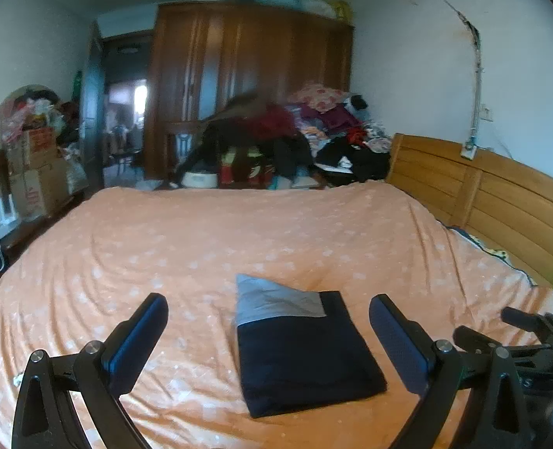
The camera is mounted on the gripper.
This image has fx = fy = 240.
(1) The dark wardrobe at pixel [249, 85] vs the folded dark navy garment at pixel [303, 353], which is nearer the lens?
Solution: The folded dark navy garment.
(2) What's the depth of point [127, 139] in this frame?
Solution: About 2.25 metres.
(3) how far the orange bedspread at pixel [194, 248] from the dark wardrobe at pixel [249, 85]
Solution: About 1.77 metres.
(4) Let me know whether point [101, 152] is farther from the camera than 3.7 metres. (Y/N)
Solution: N.
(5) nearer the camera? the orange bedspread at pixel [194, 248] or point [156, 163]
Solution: The orange bedspread at pixel [194, 248].
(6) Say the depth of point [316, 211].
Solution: About 1.19 metres.
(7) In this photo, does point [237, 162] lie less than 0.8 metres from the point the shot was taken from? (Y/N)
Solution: N.
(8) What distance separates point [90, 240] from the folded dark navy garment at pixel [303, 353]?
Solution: About 0.83 metres.
